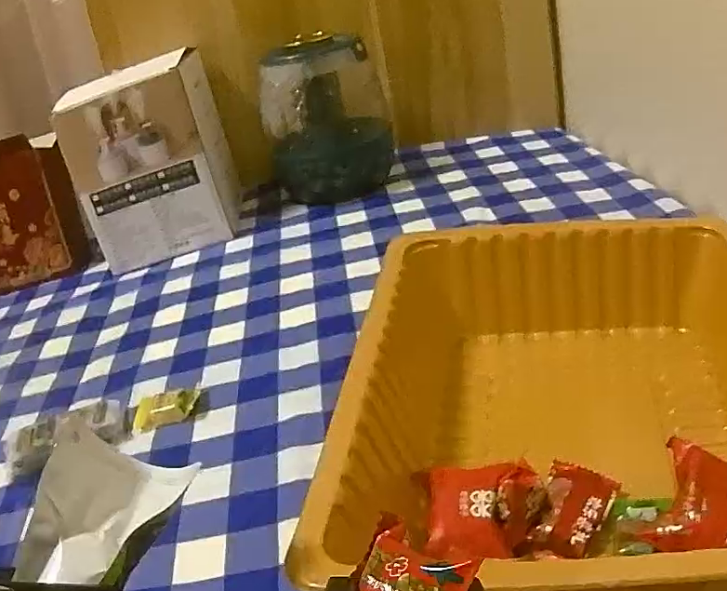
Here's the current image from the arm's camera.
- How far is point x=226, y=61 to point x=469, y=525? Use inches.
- 24.0 in
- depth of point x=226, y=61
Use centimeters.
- 73.0 cm
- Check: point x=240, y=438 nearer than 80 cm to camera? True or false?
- True
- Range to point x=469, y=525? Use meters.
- 0.273 m
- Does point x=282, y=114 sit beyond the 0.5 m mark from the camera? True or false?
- True
